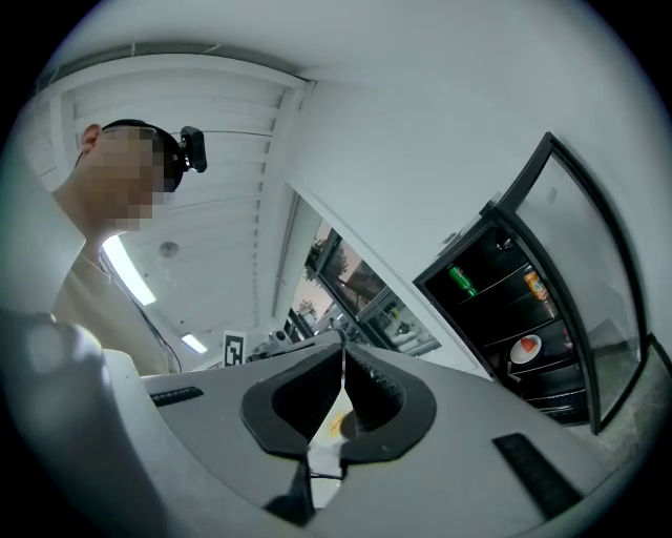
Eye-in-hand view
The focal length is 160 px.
Tell me the distance from the viewpoint to the spot at (406, 317). Report lengths in cm.
144.7
Tell me the distance from the viewpoint to the spot at (387, 201). Report lengths in cm.
86.8
Tell me the distance from the viewpoint to the spot at (308, 343). Report lengths in cm.
18.6
Tell me the distance from the viewpoint to the spot at (273, 173). Report lengths in cm.
149.6
Tell me the distance from the viewpoint to the spot at (375, 200). Report lengths in cm.
92.1
